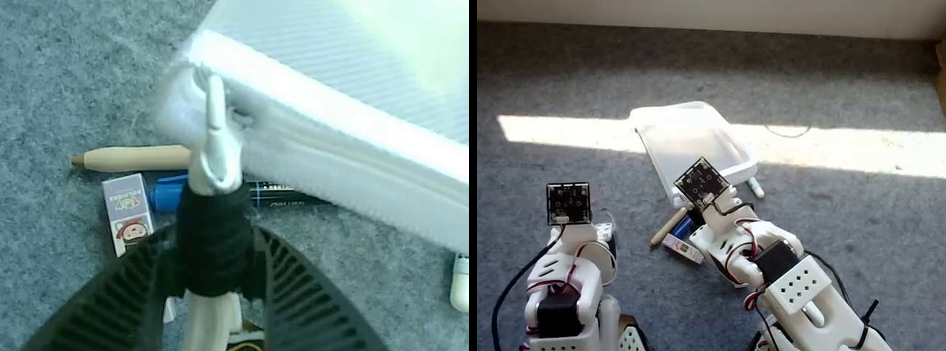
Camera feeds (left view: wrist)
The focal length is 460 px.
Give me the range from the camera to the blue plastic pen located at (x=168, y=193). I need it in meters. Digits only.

0.193

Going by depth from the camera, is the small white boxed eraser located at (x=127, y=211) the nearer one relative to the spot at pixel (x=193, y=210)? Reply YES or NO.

NO.

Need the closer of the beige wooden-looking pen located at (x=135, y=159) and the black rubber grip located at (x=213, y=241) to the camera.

black rubber grip

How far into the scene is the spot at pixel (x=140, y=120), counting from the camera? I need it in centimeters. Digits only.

20.8

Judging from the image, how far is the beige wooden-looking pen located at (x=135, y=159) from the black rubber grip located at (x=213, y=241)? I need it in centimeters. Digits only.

9.8

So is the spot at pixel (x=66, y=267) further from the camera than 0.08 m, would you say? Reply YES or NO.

YES.

